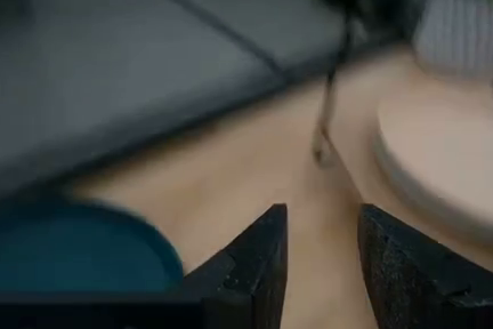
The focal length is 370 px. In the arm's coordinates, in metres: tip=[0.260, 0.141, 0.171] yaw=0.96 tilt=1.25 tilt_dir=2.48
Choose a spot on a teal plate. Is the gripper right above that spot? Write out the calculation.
Teal plate: at (41, 259)
Spot straight below the gripper: below the image
Gap right in the image ≈ -0.165 m
Gap up in the image ≈ 0.084 m
Image right, in the arm's axes = (cos(yaw), sin(yaw)) = (cos(0.96), sin(0.96)) = (0.574, 0.819)
Image up, in the arm's axes = (-sin(yaw), cos(yaw)) = (-0.819, 0.574)
Move = gap right × image right + gap up × image up = -0.165 × (0.574, 0.819) + 0.084 × (-0.819, 0.574) = (-0.164, -0.087) m
New position = tip + move = (0.260, 0.141) + (-0.164, -0.087) = (0.096, 0.054) m
Length of the move = √((-0.164)² + (-0.087)²) = 0.186 m
Lined up (within 0.02 m)? 0.186 ≥ 0.02, so no
